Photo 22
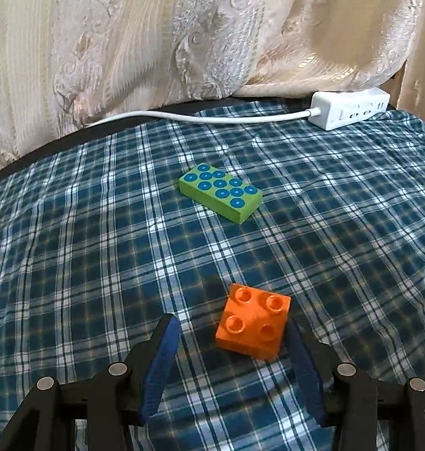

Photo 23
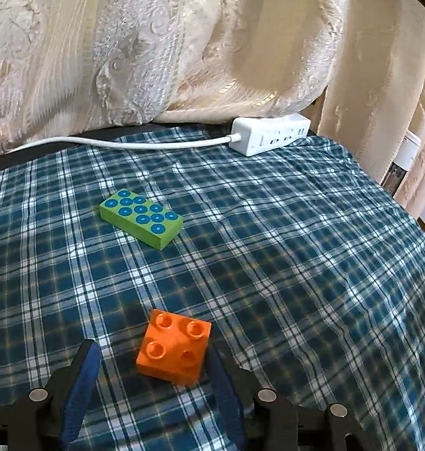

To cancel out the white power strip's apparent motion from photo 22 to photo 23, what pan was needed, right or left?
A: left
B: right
A
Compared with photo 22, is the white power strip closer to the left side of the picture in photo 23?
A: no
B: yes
B
